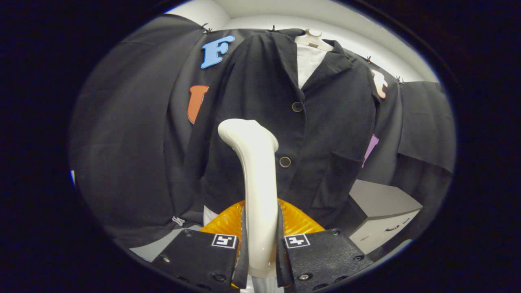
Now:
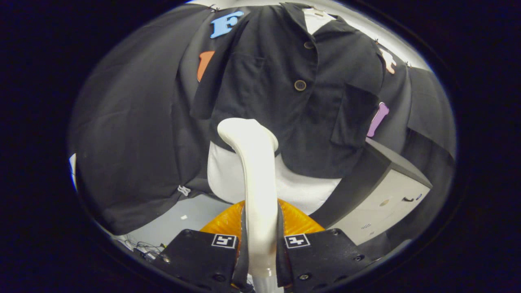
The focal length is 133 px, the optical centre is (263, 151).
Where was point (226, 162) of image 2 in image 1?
hidden
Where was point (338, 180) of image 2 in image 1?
hidden
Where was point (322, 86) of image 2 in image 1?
[307, 161]
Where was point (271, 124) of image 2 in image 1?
hidden
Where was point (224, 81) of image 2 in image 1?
[209, 153]
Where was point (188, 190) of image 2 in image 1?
[182, 221]
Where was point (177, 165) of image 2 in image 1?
[171, 199]
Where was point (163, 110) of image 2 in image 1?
[156, 148]
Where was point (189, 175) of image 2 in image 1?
[182, 208]
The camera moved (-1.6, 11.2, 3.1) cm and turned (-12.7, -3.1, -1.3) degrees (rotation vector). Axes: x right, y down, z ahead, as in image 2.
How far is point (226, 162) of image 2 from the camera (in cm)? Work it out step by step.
In image 1: hidden, so can't triangulate
Depth: about 29.5 cm
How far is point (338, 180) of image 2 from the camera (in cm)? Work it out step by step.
In image 1: hidden, so can't triangulate
Depth: about 28.7 cm
